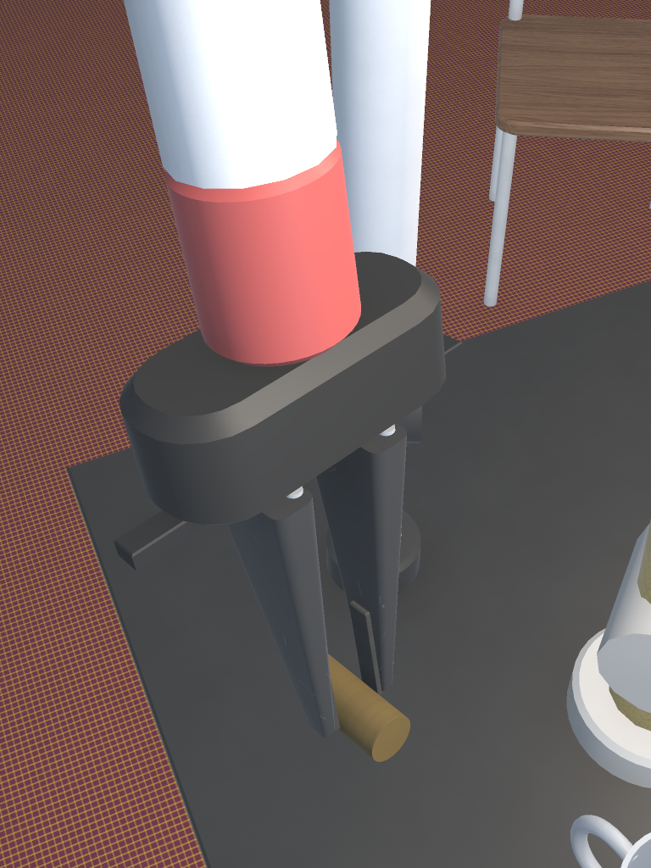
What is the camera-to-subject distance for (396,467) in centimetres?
31.6

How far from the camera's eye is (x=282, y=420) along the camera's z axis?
269 mm

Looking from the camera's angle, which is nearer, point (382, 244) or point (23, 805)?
point (382, 244)

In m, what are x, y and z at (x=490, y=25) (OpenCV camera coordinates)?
(0.481, -1.194, 3.211)

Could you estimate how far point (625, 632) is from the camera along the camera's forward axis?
62.5cm

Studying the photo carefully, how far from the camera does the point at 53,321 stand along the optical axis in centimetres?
239.4

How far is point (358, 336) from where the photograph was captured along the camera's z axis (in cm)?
28.1

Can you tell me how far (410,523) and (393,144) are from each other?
1.271ft

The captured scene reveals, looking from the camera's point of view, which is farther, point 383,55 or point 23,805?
point 23,805

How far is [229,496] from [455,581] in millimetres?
577

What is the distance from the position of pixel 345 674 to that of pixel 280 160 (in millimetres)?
207

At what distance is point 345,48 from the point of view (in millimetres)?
449

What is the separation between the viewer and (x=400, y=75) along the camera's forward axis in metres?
0.46

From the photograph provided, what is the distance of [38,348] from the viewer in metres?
2.34

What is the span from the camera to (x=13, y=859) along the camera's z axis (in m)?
1.61

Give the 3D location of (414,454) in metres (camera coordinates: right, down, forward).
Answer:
(0.074, 0.017, 0.912)

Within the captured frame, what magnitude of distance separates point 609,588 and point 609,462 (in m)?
0.12

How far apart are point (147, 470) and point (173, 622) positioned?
552 millimetres

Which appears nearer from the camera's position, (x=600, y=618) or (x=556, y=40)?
(x=600, y=618)

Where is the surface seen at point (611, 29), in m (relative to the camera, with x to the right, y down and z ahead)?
(0.591, -0.836, 2.270)

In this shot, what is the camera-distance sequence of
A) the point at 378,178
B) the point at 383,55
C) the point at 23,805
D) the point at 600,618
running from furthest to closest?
the point at 23,805, the point at 600,618, the point at 378,178, the point at 383,55

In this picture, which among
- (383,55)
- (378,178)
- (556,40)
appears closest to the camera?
(383,55)

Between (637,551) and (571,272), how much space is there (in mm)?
1870
